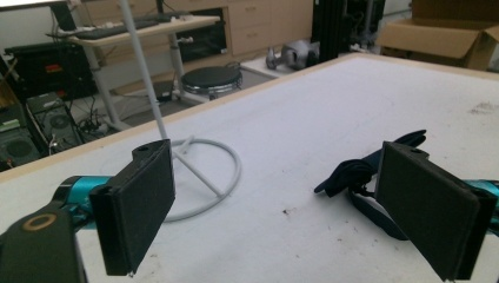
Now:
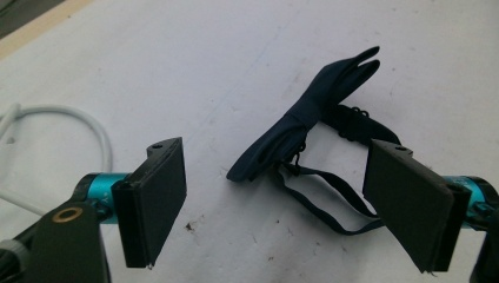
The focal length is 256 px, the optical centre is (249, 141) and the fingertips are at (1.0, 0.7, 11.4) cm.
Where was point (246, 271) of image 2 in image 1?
[321, 242]
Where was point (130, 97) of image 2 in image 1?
[255, 144]
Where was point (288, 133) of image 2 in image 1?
[356, 166]
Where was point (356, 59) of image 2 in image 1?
[409, 135]
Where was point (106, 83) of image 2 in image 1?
[242, 134]
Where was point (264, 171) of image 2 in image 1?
[341, 192]
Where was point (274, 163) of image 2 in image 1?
[348, 187]
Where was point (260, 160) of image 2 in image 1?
[335, 181]
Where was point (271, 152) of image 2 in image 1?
[342, 177]
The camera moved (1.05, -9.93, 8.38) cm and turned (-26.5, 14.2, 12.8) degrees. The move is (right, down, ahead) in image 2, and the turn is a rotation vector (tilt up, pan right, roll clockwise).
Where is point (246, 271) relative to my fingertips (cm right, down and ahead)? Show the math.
Match in image 1: (321, 242)
Lens distortion: small
With the camera's turn undone = (321, 242) rotated by (26.5, -14.2, -12.8) degrees = (259, 108)
Shift in y = 108 - 271 = -163 px
Pixels from centre = 108 - 141 = -33 px
Depth = (focal length * move down - pixels from centre * move ahead) / shift = (256 * (-9.93) - (-33) * 8.38) / (-163) = (-2542.08 - (-276.54)) / (-163) = -2265.54 / (-163) = 13.9 cm
Right of the camera = (x - centre x) * depth / focal length = (246 - 249) * 13.9 / 256 = -0.2 cm
Down from the camera = (y - centre y) * depth / focal length = (271 - 141) * 13.9 / 256 = 7.1 cm
Offset = (right, down, depth) - fingertips = (-0.2, 7.1, 13.9) - (1.0, 0.7, 11.4) = (-1.2, 6.4, 2.5) cm
Would closing now pinch that exact spot? no
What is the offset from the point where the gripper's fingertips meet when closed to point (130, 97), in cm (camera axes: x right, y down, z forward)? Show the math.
Match in image 1: (255, 144)
Lens distortion: small
With the camera's turn undone = (255, 144) rotated by (26.5, -14.2, -12.8) degrees = (173, 22)
Shift in y = 22 - 97 = -75 px
Pixels from centre = 22 - 141 = -119 px
Depth = (focal length * move down - pixels from centre * move ahead) / shift = (256 * (-9.93) - (-119) * 8.38) / (-75) = (-2542.08 - (-997.22)) / (-75) = -1544.86 / (-75) = 20.6 cm
Right of the camera = (x - centre x) * depth / focal length = (130 - 249) * 20.6 / 256 = -9.6 cm
Down from the camera = (y - centre y) * depth / focal length = (97 - 141) * 20.6 / 256 = -3.5 cm
Offset = (right, down, depth) - fingertips = (-9.6, -3.5, 20.6) - (1.0, 0.7, 11.4) = (-10.6, -4.2, 9.2) cm
Would closing now pinch that exact spot? no
